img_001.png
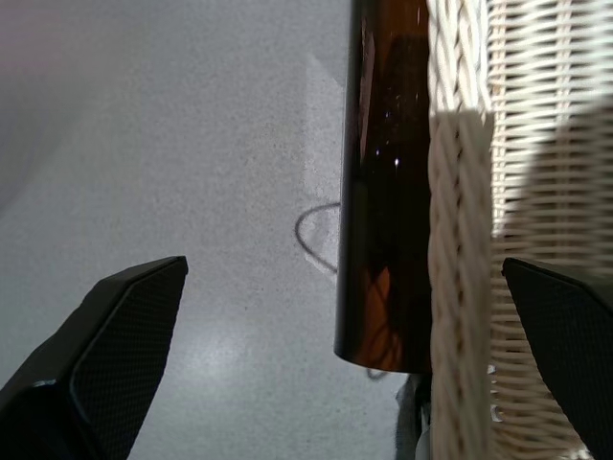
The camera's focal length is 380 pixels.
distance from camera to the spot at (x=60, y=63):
25.9 inches.
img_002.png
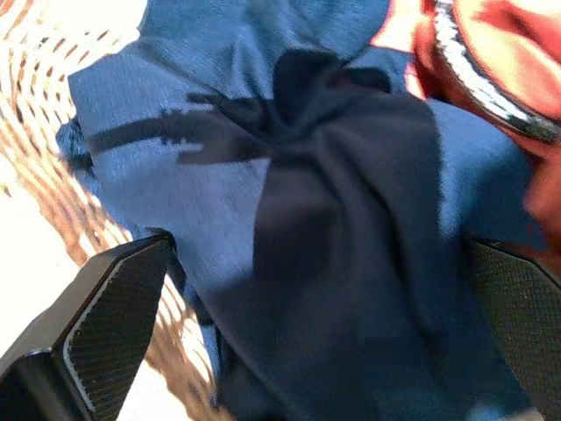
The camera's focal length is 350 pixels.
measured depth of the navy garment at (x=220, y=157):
4.7 inches.
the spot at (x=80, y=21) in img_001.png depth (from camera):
25.3 inches.
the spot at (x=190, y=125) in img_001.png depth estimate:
22.8 inches.
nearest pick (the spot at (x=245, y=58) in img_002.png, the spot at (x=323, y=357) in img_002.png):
The spot at (x=323, y=357) in img_002.png.
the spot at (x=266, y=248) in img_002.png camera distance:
4.3 inches.
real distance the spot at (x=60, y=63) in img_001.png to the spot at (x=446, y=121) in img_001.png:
30.2 inches.
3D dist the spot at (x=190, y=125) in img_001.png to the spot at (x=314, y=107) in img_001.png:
7.8 inches.
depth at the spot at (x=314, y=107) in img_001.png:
20.7 inches.
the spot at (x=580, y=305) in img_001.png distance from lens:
3.0 inches.
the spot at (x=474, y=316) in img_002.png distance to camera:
4.1 inches.
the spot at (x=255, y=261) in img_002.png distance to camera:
4.2 inches.
